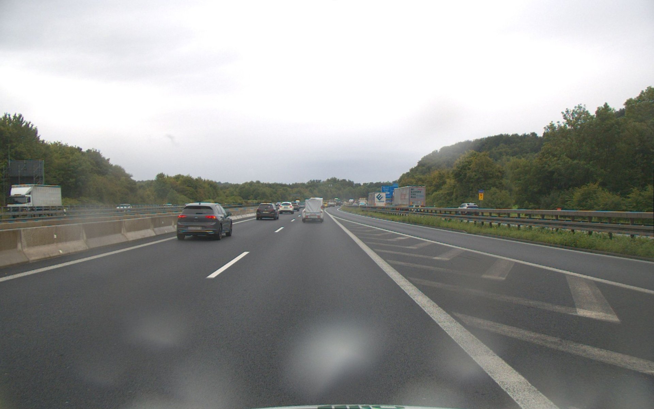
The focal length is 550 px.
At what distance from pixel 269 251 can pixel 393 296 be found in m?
8.94

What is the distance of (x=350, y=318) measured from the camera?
723 cm

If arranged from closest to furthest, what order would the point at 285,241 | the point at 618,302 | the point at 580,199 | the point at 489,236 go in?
the point at 618,302 → the point at 285,241 → the point at 489,236 → the point at 580,199

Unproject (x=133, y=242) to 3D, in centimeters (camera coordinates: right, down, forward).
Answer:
(-749, 147, 2073)

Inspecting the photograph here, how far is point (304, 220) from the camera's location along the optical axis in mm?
44008

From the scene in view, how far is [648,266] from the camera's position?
14.4 meters

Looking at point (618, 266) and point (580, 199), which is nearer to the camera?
point (618, 266)

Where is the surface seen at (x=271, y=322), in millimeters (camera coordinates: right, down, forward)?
(-777, 1480, 7014)

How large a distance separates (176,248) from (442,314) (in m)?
12.2

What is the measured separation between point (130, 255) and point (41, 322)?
881 cm

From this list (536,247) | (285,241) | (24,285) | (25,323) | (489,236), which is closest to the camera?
(25,323)

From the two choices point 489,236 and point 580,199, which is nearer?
point 489,236

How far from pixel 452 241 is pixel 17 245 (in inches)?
645

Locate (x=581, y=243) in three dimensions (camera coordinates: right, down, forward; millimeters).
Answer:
(9175, 1486, 20235)

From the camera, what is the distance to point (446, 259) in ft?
50.5

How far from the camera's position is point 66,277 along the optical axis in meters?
11.2

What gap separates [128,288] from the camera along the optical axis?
32.2ft

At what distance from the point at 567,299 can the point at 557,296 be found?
0.28 metres

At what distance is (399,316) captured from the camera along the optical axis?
7448mm

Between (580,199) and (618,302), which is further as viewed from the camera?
(580,199)

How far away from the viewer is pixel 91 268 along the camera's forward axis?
12.7 m

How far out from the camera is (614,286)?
410 inches

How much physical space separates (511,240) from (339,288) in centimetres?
1637
